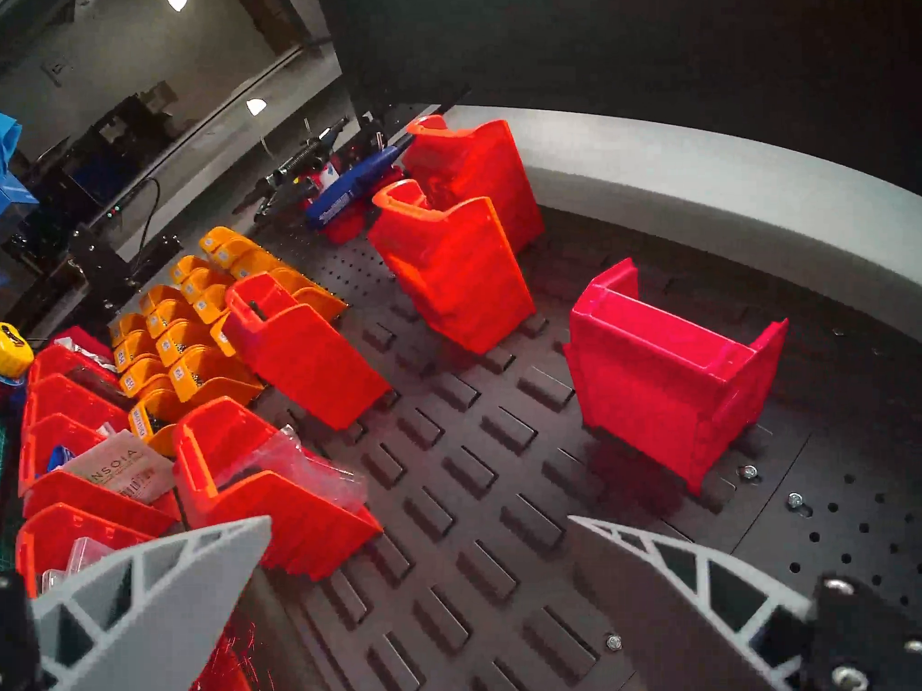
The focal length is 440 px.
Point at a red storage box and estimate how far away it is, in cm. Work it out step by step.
Position in the image: (316, 535)
Edges: (176, 426), (335, 568)
Apparent size = sqrt((335 - 176)**2 + (568 - 426)**2) = 213 px
Physical size ~ 17.5 cm
Distance = focal length * physical size / apparent size = 440 * 17.5 / 213 = 36.2 cm
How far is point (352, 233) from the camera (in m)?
0.69
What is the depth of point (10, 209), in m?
0.55
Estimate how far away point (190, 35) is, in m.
3.18
